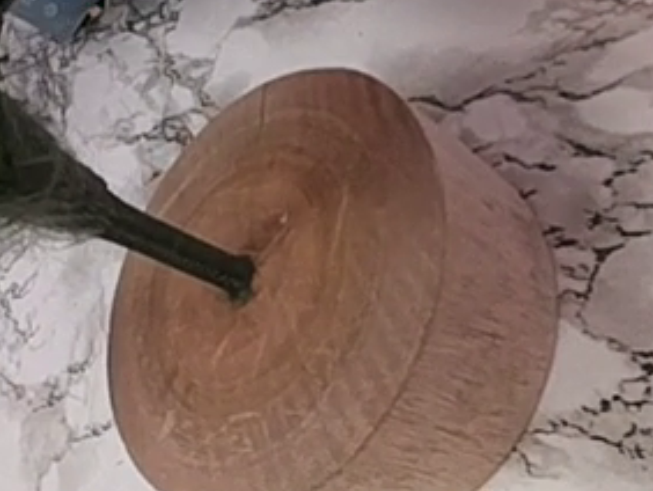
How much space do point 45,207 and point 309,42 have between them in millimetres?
165

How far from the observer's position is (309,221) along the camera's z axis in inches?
6.83

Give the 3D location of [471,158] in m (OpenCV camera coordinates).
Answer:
(0.032, -0.019, 0.176)

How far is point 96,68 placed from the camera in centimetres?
39.9

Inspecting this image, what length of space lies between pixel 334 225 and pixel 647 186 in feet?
0.239

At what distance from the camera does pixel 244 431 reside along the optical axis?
165 millimetres

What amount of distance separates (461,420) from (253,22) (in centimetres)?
20.5

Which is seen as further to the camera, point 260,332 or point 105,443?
point 105,443

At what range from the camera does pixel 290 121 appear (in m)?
0.190

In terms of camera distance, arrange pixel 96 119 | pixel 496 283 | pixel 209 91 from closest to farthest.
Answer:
pixel 496 283 → pixel 209 91 → pixel 96 119

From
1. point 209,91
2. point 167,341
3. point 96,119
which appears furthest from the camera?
point 96,119

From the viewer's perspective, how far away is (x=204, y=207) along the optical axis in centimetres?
20.1

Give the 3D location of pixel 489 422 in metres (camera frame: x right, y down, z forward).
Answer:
(0.034, 0.038, 0.165)

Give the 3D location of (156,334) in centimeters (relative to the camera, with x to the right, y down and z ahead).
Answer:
(-4.3, 2.3, 19.7)

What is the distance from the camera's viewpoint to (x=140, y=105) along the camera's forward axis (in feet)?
1.149

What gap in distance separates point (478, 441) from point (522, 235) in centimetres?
4.7

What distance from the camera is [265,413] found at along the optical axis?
0.163 m

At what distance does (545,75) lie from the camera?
0.204 meters

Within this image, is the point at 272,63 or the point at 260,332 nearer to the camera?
the point at 260,332

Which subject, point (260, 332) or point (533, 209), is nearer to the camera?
point (260, 332)

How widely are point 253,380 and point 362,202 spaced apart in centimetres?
4.4

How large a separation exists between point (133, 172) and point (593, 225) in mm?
212

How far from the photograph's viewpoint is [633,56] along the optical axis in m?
0.187
